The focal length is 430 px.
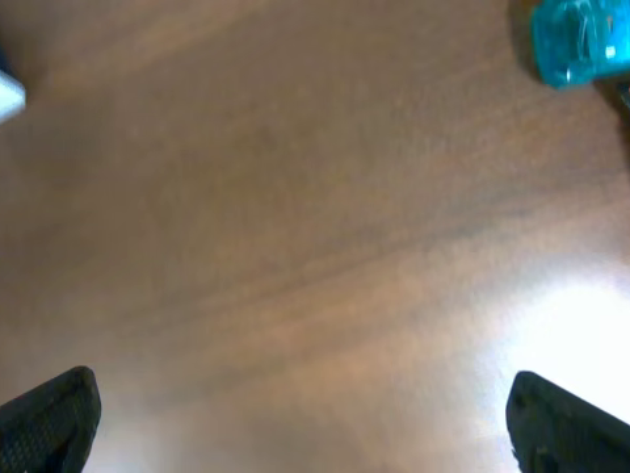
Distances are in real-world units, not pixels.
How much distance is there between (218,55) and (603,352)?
45.4 centimetres

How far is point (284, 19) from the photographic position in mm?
405

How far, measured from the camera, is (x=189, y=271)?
41.9 centimetres

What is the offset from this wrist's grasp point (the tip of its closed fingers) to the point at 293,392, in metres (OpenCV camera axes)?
(-0.018, 0.117, 0.319)

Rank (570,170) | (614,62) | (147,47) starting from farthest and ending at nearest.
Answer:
(147,47), (570,170), (614,62)

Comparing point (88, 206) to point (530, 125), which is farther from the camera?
point (88, 206)

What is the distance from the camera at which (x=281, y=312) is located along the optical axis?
0.41 meters

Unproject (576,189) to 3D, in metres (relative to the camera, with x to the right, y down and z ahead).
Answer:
(0.236, -0.042, 0.389)

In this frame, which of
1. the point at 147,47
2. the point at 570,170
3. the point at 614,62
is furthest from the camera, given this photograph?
the point at 147,47

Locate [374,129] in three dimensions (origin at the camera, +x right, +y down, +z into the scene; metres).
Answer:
(0.056, -0.100, 0.401)

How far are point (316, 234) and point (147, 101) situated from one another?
8.45 inches

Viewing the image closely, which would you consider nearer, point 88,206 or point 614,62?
point 614,62

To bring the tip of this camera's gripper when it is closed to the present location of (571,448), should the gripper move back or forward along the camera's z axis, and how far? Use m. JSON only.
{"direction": "back", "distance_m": 0.019}

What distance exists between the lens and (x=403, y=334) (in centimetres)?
40.4

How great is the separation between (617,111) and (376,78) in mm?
217

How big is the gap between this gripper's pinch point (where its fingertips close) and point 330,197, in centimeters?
32.0

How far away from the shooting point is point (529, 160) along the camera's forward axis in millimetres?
391

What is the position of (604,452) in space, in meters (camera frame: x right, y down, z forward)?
(0.045, 0.034, 0.067)

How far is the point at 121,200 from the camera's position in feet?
1.39

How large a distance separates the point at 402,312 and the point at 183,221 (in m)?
0.23

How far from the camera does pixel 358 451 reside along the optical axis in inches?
16.14

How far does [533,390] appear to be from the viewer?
8.6 centimetres

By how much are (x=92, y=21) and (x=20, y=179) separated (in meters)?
0.18

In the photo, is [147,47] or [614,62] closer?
[614,62]

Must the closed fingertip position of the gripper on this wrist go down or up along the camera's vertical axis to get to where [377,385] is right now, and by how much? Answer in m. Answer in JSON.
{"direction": "down", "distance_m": 0.107}

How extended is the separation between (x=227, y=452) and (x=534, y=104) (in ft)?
1.45

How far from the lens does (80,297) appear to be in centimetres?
42.8
